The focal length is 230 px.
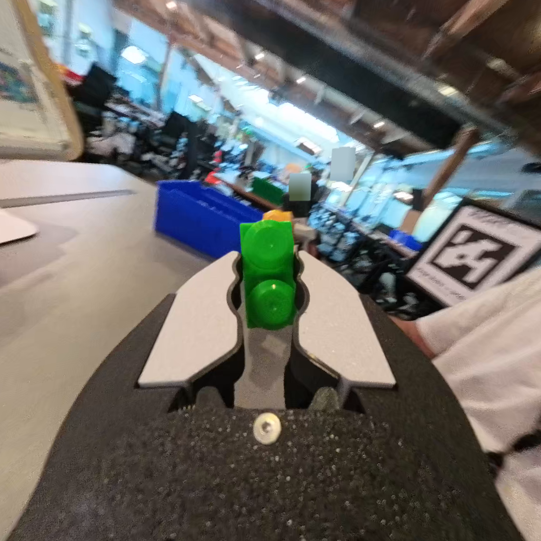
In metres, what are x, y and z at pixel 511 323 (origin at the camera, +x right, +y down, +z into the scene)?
(0.397, 0.086, 0.374)

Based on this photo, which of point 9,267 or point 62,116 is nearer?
point 9,267

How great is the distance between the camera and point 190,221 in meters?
0.470

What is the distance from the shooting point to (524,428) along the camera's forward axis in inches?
11.29

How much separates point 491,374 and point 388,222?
4.846m

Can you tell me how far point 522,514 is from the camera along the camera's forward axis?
248mm

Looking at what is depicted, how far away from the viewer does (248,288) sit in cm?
13.3

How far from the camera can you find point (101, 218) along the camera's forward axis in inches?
17.24

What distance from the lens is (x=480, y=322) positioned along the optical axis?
17.24 inches

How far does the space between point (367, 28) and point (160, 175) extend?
3.456 metres

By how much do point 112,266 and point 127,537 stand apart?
1.206 feet

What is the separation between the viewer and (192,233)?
483 mm

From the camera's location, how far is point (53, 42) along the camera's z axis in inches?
165.44

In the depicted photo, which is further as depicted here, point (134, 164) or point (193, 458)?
point (134, 164)

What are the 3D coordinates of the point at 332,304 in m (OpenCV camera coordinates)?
(0.024, 0.013, 0.088)

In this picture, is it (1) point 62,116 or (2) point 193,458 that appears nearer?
(2) point 193,458
